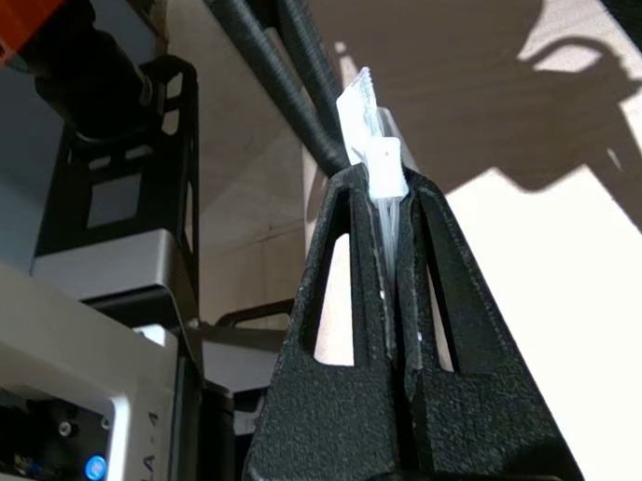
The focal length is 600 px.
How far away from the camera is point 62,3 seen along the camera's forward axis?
0.496 metres

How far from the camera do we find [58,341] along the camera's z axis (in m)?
0.360

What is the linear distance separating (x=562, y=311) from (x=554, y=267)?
18 mm

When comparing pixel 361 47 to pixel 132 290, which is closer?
pixel 361 47

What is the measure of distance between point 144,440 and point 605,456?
1.070ft

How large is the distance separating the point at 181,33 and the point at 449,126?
1904 mm

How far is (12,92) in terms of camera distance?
3.462ft

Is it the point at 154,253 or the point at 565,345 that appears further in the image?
the point at 154,253

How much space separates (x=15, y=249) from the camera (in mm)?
1324

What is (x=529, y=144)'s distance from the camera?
0.256m

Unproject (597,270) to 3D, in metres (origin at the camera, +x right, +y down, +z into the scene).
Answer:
(0.100, 0.011, 0.217)

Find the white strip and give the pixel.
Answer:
(374, 124)

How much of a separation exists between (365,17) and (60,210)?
39.1 centimetres

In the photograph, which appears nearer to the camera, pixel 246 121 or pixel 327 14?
pixel 327 14

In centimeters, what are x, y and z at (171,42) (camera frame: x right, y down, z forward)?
(-50.4, -66.3, 196.9)

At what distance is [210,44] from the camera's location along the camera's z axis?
187.5cm

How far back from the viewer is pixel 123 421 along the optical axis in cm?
41.3

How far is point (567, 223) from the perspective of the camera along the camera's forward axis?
0.231 m
